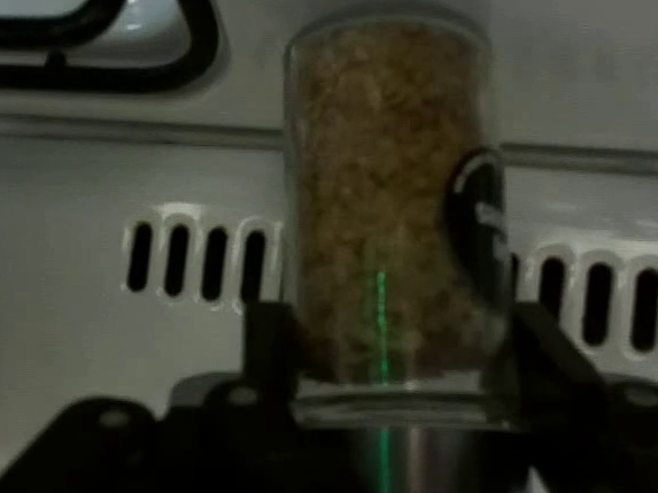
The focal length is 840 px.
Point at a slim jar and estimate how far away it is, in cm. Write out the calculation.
Position in the image: (399, 253)
Edge pixels: (396, 6), (399, 420)
Size in pixels = √((399 − 396)² + (420 − 6)²) = 414 px
Actual size ≈ 8.1 cm
Depth = focal length × actual size ÷ size in pixels = 840 × 8.1 ÷ 414 = 16.4 cm
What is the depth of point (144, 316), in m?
0.231
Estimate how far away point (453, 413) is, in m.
0.146
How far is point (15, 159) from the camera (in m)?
0.248
